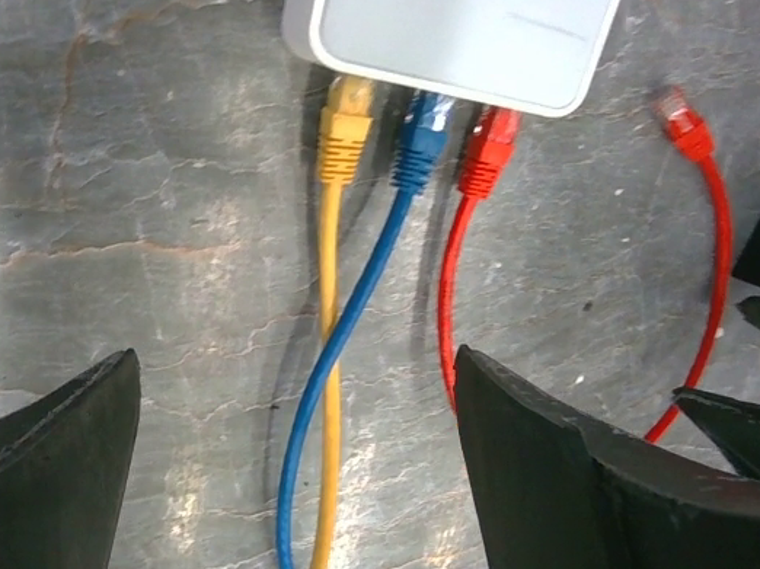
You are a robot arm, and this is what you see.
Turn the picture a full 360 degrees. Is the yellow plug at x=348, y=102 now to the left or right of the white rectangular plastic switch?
left
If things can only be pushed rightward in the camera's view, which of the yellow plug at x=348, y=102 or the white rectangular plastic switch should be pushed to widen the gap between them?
the white rectangular plastic switch
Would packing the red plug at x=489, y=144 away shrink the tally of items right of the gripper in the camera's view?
yes
